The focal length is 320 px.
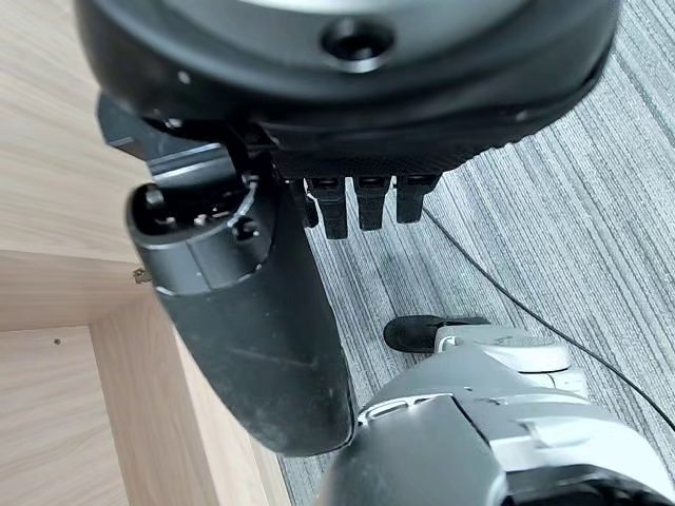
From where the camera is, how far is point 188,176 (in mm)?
61

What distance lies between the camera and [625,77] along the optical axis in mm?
543

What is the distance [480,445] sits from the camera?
80 mm

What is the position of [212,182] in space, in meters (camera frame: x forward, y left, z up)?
(0.062, 0.024, 0.016)

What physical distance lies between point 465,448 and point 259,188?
82 millimetres

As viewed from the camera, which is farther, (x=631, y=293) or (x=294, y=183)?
(x=631, y=293)

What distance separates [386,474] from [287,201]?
80 mm

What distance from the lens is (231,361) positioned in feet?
0.250

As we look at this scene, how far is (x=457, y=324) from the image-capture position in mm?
550

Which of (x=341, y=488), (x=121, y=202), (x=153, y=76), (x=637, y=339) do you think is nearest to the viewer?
(x=153, y=76)

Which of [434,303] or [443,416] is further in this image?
[434,303]

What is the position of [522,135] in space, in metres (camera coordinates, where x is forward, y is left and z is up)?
(0.060, -0.035, 0.024)

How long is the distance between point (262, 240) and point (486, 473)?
0.071 m

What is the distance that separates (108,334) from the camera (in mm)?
559

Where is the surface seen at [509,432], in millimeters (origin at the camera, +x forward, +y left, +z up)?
(82, -45, -44)

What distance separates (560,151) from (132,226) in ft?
2.260

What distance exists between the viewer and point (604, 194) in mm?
536

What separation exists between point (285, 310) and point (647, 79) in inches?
30.87

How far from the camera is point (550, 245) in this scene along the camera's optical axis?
21.56 inches

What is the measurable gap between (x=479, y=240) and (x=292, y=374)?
565 mm

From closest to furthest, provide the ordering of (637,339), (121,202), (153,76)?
(153,76) < (121,202) < (637,339)

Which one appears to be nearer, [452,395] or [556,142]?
[452,395]

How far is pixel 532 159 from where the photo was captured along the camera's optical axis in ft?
1.873
